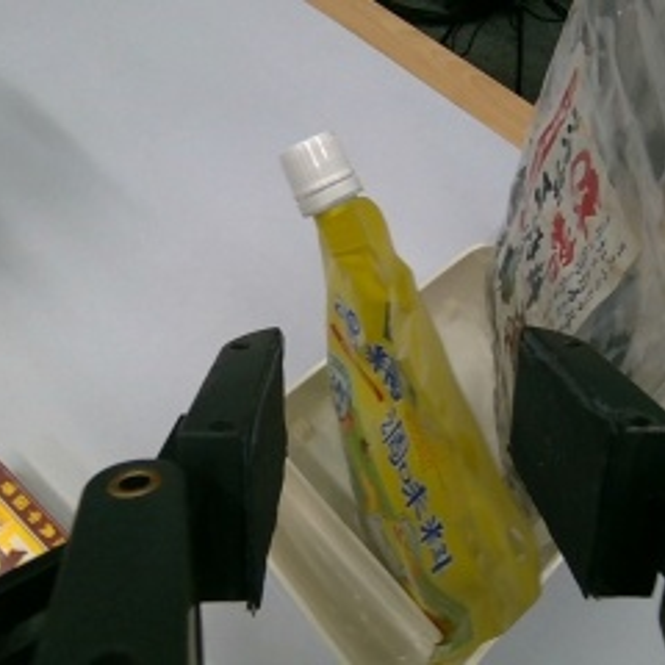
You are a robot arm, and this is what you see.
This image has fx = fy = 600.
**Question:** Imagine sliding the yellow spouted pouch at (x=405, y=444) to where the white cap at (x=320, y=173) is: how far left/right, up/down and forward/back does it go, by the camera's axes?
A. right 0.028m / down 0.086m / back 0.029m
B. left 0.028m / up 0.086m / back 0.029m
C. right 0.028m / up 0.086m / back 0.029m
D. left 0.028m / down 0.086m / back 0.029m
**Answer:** B.

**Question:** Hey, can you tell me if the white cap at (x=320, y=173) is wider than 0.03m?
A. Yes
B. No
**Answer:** B.

